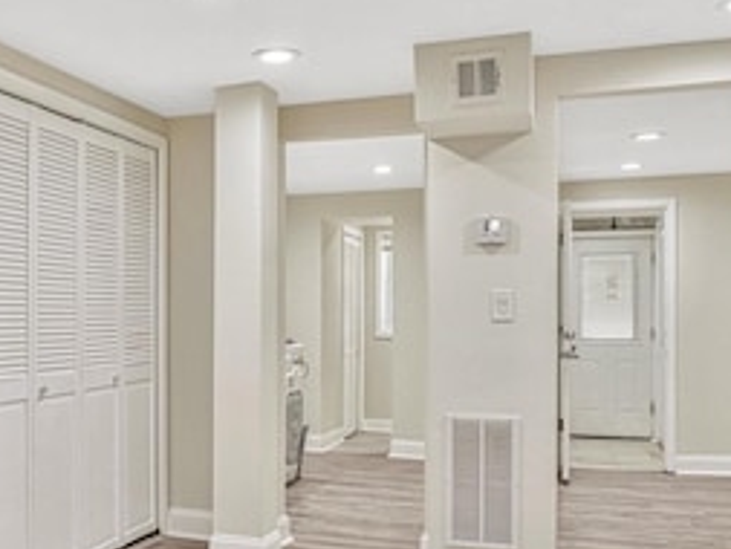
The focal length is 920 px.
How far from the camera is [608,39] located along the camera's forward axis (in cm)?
397

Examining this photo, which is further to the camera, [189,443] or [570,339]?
[570,339]

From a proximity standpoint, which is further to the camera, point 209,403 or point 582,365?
point 582,365

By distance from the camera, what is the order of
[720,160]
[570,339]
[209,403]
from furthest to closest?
[570,339], [720,160], [209,403]

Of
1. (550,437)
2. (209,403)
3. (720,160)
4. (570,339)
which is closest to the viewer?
(550,437)

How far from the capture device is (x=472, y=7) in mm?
3522

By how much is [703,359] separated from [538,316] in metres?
3.82

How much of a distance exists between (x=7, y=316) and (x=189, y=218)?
1530 millimetres

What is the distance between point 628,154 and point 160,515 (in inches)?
155

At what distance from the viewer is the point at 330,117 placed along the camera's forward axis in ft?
15.6

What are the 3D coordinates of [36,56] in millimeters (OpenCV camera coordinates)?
(-1394, -918, 3790)

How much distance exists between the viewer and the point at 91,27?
3.48 m

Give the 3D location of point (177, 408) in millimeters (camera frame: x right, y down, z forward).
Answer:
(-1028, 733, 4858)

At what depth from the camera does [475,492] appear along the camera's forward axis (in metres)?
4.07

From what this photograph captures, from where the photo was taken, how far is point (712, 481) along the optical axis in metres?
7.09

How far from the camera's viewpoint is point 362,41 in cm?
383

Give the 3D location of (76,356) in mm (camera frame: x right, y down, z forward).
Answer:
(-1323, 374, 4024)

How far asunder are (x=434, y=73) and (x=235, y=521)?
2.20 metres

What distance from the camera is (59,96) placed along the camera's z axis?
3.95m

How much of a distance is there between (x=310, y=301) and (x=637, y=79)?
4.73m

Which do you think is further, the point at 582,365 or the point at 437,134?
the point at 582,365

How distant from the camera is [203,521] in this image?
4792 millimetres

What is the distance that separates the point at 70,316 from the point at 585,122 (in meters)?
3.19
